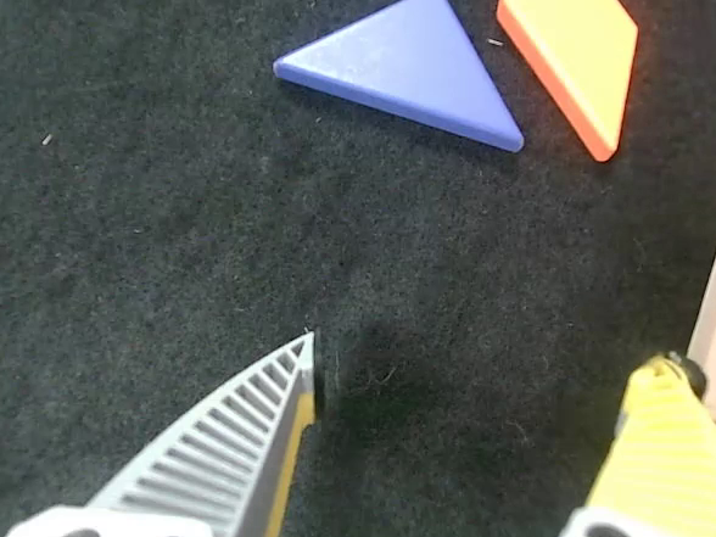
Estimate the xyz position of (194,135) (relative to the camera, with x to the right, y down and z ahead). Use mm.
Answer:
(-43, -35, 145)

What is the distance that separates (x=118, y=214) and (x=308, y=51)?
6.4 cm

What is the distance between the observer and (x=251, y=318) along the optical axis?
13.9 cm

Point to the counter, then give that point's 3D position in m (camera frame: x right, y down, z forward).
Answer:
[155, 224], at (-0.052, -0.011, 0.143)

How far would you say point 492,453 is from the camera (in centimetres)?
13.5

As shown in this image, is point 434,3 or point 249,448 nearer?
point 249,448

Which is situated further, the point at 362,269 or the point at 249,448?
the point at 362,269

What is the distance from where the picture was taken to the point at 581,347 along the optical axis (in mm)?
137

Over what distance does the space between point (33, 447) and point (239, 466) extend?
0.259 feet

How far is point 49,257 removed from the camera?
14.2 centimetres

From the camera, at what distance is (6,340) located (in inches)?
5.52

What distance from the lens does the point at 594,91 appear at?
13.6 centimetres

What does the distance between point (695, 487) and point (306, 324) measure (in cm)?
8.7

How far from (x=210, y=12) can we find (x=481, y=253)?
9.7 centimetres

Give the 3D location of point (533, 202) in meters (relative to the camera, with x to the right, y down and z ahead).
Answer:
(0.045, -0.017, 0.141)

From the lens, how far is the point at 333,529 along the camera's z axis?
0.133 meters

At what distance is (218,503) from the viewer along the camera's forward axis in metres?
0.082
